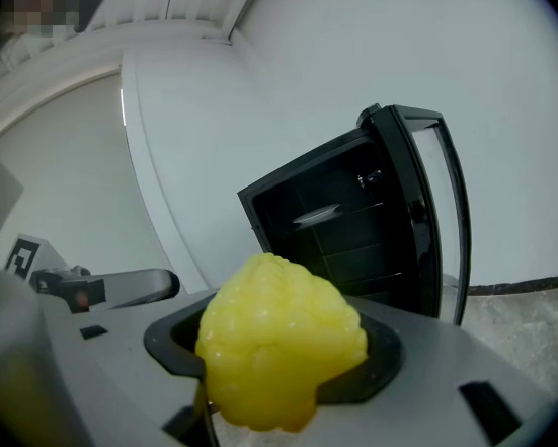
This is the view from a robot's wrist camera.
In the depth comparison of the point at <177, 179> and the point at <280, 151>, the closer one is the point at <177, 179>.
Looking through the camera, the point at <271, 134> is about 98.8 cm away.
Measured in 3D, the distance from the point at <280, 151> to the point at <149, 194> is 83.4 cm.
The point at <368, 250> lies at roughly 58.6 cm from the camera.
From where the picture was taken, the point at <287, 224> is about 50.5 cm away.
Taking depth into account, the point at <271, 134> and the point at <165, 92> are 77.0 cm apart.
